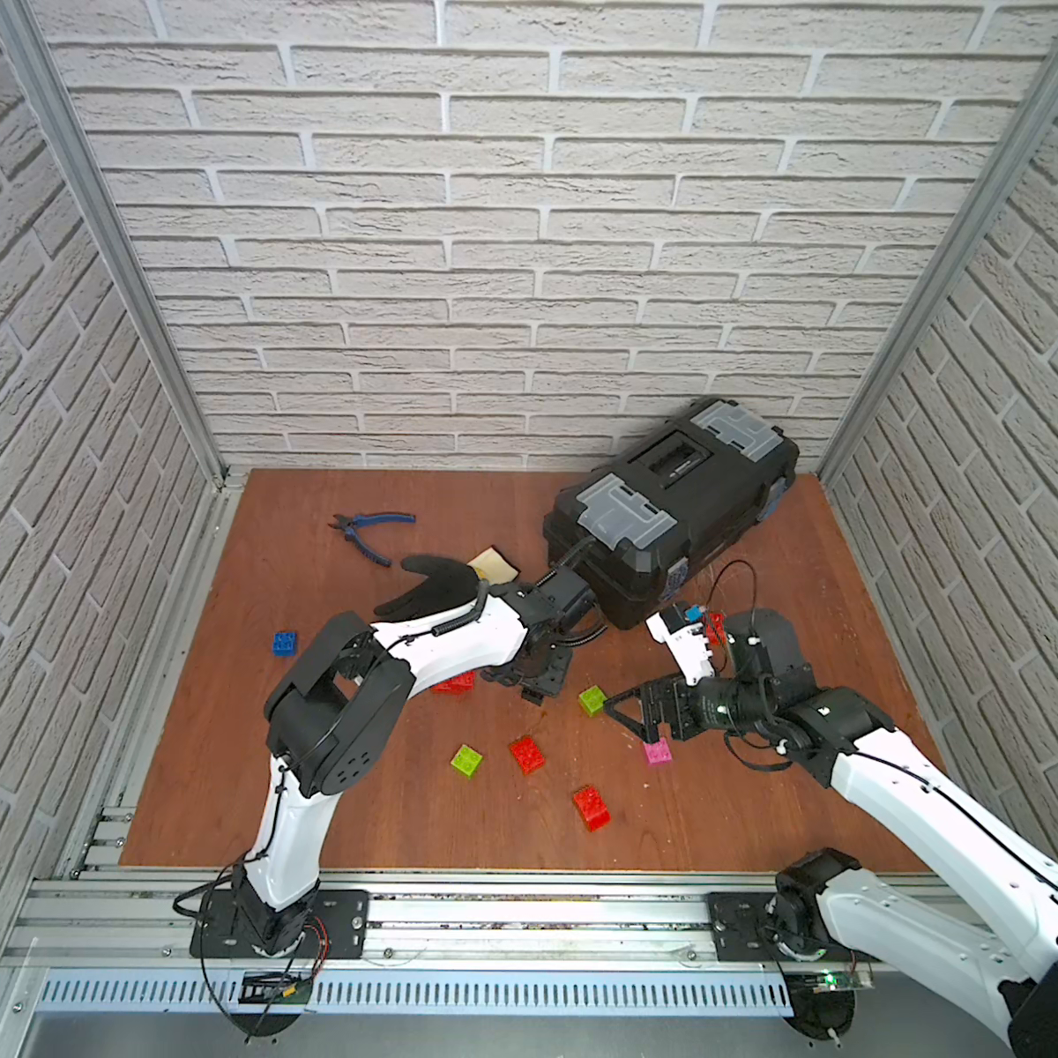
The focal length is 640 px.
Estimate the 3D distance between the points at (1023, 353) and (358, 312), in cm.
91.7
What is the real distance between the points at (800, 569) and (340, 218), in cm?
92.1
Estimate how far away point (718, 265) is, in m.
0.955
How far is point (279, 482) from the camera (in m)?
1.219
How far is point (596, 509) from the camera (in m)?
0.939
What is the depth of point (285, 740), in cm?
53.4
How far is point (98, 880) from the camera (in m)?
0.814
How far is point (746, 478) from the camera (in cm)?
99.7
